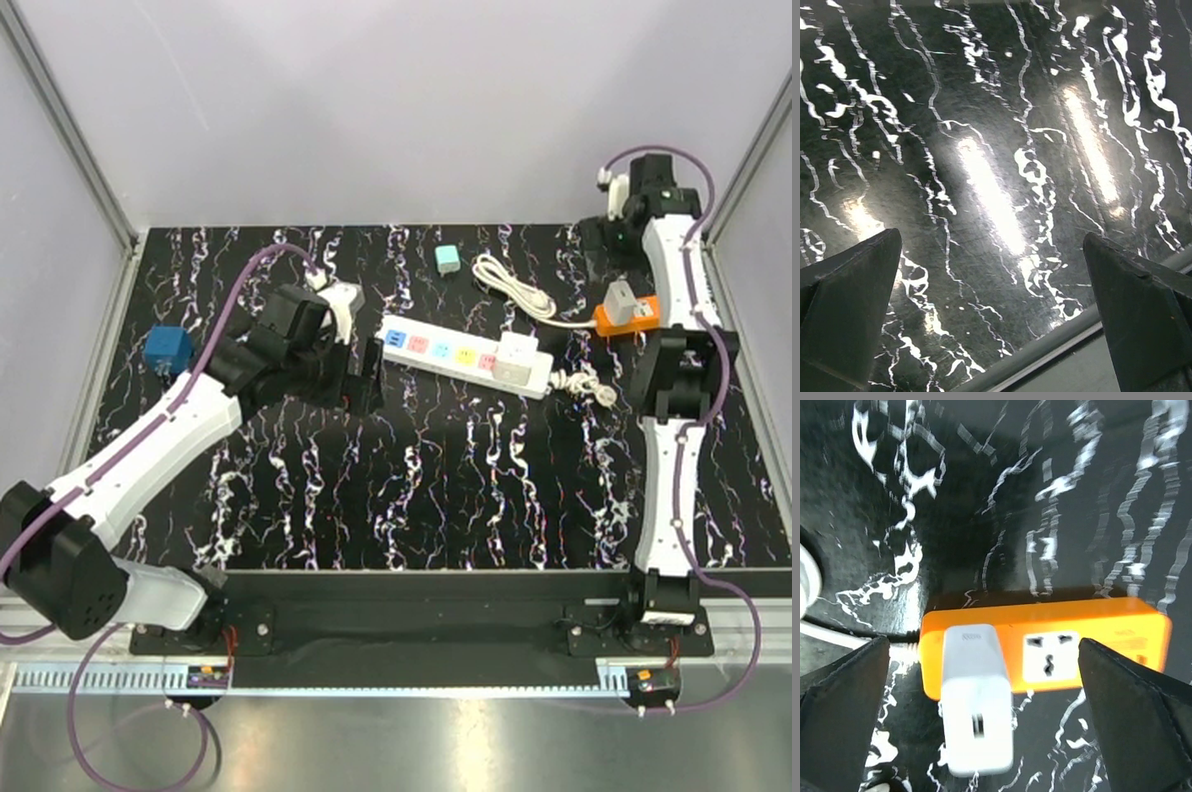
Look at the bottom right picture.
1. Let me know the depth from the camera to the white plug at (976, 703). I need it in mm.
146 mm
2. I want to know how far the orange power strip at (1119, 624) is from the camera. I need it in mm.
210 mm
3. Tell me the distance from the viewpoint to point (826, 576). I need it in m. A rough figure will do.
0.20 m
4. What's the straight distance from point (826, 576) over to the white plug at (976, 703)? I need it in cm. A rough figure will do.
13 cm
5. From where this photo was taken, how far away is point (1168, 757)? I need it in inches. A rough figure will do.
3 in
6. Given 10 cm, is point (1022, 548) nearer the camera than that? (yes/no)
No
